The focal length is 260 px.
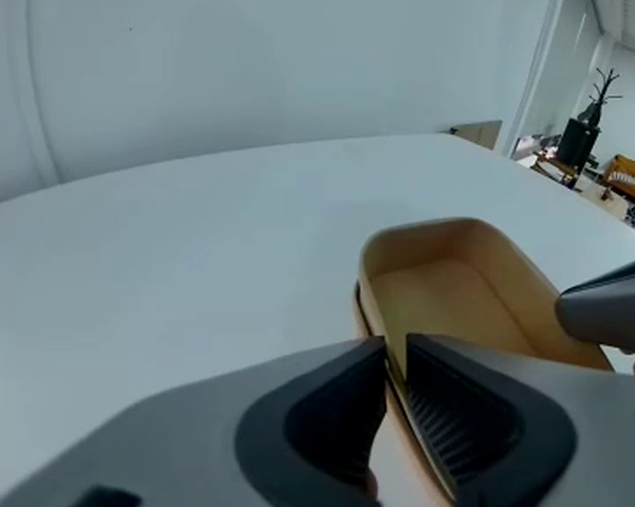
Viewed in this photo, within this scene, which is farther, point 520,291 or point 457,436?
point 520,291

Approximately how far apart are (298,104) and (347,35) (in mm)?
183

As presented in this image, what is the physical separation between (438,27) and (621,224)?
26.80 inches

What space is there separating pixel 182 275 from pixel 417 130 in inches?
30.01

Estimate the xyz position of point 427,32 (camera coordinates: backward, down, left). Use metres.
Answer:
(-0.506, -0.590, -0.265)

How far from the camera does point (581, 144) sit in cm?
164.7

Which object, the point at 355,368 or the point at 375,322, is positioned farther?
the point at 375,322

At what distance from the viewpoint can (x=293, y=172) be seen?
385 mm

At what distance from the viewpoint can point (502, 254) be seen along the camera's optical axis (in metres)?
0.153

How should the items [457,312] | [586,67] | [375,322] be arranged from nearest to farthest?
[375,322] < [457,312] < [586,67]

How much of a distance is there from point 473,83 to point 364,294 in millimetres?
1011

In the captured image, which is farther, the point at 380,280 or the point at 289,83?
the point at 289,83

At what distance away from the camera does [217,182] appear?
356 mm

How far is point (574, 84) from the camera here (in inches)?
73.19

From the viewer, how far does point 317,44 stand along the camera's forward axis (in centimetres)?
42.8

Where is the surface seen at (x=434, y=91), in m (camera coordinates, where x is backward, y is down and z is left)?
(-0.655, -0.500, -0.344)

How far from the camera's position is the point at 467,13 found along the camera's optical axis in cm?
50.7

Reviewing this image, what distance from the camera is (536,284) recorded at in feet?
0.433

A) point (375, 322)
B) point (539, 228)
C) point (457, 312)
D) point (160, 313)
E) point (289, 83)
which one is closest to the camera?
point (375, 322)

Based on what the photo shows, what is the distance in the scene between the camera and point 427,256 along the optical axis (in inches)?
6.79

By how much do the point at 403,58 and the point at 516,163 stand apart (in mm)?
396

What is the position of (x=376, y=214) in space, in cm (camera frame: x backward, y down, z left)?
(-31.3, -4.8, -7.2)

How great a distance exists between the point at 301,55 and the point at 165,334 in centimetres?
50.3
